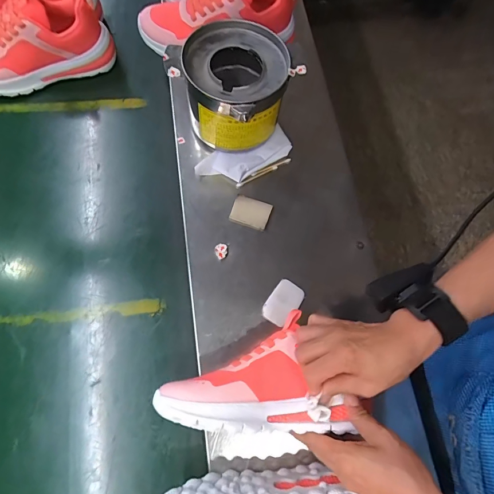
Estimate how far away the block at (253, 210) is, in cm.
48.7
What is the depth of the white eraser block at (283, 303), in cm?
45.0
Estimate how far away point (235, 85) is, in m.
0.423
